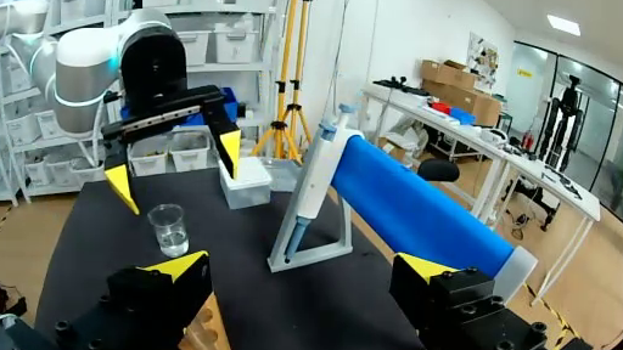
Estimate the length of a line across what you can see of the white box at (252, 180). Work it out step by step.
Physical span ≈ 11.1 cm
Endpoints: (222, 186), (270, 178)
Apparent span = √((270 - 222)² + (186 - 178)²) = 49 px
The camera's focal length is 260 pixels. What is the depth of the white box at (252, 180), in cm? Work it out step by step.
Depth = focal length · physical span / apparent span = 260 · 11.1 / 49 = 58.9 cm
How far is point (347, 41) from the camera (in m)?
2.455
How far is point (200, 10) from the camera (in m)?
1.357
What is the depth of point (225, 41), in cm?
148.9
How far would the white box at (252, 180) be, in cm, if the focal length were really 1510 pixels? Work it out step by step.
Depth = focal length · physical span / apparent span = 1510 · 11.1 / 49 = 342.1 cm
